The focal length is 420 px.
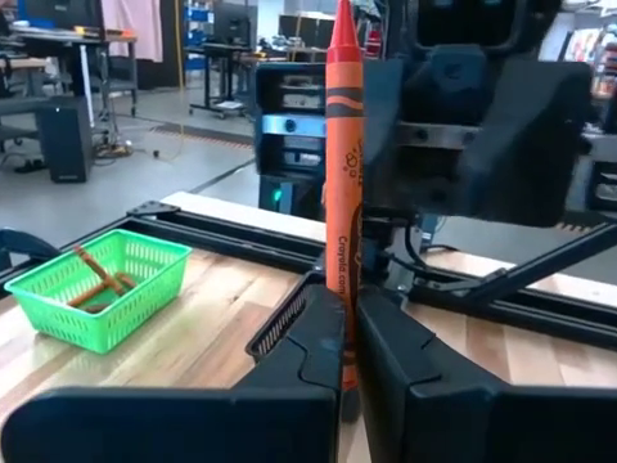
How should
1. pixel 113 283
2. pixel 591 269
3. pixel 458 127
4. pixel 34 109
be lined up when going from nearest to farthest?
pixel 458 127 < pixel 113 283 < pixel 591 269 < pixel 34 109

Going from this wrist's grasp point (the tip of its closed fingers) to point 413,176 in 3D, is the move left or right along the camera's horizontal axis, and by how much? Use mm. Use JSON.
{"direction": "right", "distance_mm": 34}

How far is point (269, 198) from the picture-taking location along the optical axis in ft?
6.918

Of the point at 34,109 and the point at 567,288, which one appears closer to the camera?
the point at 567,288

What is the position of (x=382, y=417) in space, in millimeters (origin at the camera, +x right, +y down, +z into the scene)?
(13, 33, 73)

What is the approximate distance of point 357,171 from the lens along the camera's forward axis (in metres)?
0.096

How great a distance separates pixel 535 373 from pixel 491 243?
263.4cm

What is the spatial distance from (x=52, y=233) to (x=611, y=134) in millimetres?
2856

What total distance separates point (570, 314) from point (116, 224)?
0.635m

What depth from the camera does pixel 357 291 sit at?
0.324ft

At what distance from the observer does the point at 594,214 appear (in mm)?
166

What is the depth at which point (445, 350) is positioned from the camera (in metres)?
0.069

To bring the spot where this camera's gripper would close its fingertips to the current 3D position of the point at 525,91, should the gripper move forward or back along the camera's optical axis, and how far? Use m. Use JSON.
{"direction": "forward", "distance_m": 0.033}

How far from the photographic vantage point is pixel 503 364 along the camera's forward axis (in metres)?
0.434

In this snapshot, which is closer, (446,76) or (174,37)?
(446,76)

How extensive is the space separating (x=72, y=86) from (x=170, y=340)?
4.536 m

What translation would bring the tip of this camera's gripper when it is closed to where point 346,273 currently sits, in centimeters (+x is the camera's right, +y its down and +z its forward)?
(-0.1, -1.0, -0.9)

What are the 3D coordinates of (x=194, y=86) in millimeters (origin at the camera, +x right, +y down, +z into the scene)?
(-1635, -2078, 5992)

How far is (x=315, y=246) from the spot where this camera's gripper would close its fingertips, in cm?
50.1

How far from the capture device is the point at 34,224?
2.568 m

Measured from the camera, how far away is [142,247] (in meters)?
0.507

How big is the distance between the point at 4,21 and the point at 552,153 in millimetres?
4573

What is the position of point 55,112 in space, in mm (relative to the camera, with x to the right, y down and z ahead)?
(-1887, -888, 3098)

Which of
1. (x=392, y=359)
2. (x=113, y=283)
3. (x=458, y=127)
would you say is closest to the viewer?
(x=392, y=359)

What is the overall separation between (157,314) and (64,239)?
2.317 m

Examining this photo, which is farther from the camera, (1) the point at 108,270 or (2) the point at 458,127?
(1) the point at 108,270

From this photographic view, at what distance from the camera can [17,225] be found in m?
2.529
